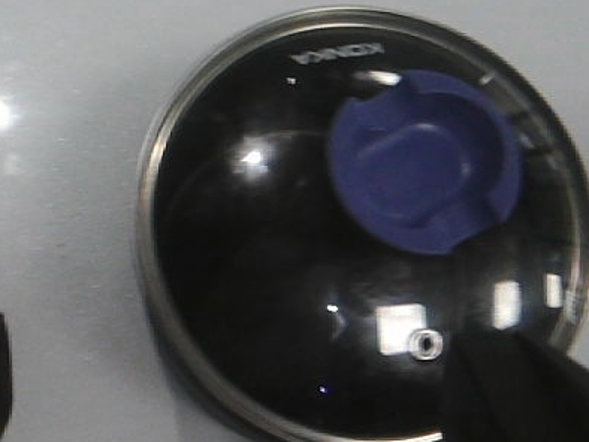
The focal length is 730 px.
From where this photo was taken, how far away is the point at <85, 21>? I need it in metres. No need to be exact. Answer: 0.38 metres
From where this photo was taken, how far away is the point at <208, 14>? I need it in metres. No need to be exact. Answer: 0.39 metres
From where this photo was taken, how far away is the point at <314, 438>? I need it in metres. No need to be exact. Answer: 0.24 metres
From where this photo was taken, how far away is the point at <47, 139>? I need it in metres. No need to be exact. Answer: 0.35 metres
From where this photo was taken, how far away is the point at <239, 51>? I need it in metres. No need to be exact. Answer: 0.28 metres
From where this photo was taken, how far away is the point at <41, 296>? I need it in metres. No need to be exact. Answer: 0.33 metres
